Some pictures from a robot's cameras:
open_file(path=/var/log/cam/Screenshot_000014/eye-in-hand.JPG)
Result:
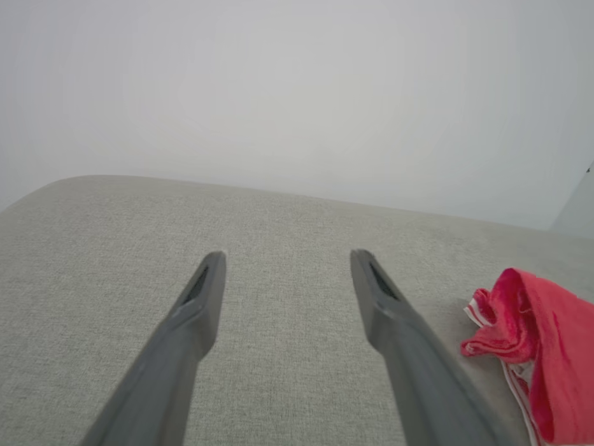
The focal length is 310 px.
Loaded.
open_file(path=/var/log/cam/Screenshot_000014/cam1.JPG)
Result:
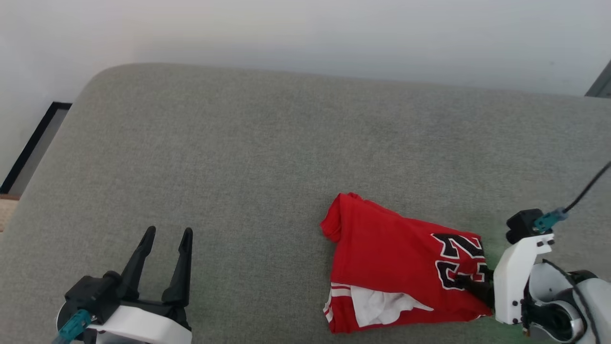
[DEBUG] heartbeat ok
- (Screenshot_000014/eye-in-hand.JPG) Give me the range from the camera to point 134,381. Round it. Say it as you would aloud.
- Two inches.
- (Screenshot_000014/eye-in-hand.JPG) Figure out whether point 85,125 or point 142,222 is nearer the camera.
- Point 142,222.
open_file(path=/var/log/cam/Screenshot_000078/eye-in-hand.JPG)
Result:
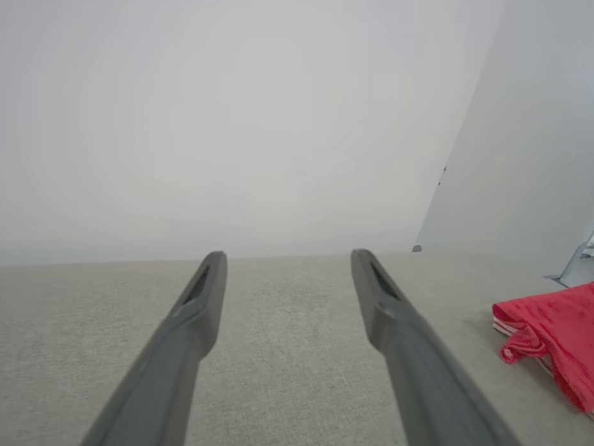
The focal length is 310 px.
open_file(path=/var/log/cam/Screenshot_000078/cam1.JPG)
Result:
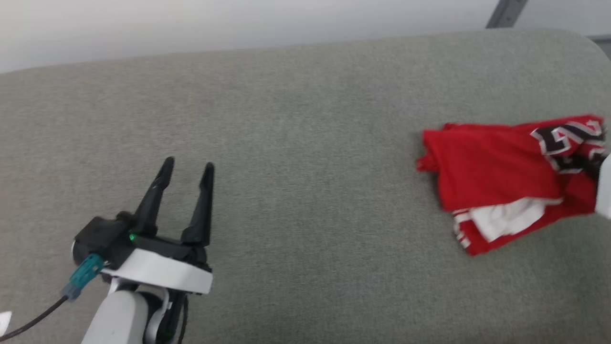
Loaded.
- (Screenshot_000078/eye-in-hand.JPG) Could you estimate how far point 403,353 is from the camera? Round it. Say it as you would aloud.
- Three inches.
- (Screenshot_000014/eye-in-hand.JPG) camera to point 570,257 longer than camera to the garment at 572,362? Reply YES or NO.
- YES.
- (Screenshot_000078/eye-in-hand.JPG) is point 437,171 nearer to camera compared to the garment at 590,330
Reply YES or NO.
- NO.
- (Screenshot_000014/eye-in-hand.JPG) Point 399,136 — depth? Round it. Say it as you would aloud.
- Twenty-five inches.
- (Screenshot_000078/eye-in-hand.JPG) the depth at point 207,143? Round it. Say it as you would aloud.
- Twenty inches.
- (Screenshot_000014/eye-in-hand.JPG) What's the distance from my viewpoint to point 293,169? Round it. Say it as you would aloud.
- Twenty-six inches.
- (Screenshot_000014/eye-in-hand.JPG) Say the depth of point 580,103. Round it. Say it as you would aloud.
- Twenty-four inches.
